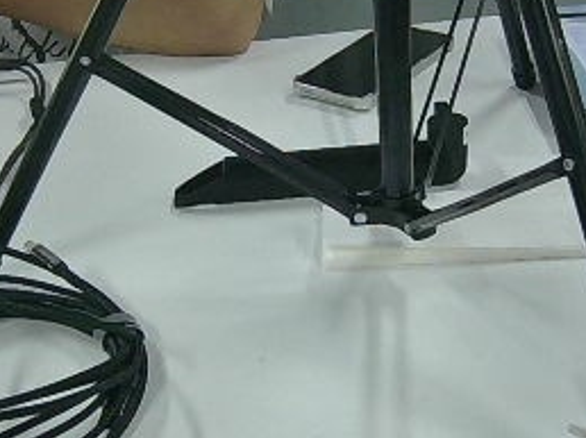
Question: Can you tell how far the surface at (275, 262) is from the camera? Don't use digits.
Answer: Seven hundred thirty-two millimetres.

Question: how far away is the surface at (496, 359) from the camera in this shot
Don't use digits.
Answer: Six hundred twenty-seven millimetres.

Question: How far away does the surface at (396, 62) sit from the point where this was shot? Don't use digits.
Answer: Six hundred forty-six millimetres.

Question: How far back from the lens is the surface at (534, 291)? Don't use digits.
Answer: Six hundred eighty millimetres.

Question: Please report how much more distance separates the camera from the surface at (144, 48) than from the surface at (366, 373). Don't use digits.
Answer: Four hundred fifty-two millimetres.

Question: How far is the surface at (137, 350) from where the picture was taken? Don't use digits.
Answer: Six hundred twenty-six millimetres.

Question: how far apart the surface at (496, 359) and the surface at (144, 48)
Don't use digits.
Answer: Five hundred eighty-six millimetres.

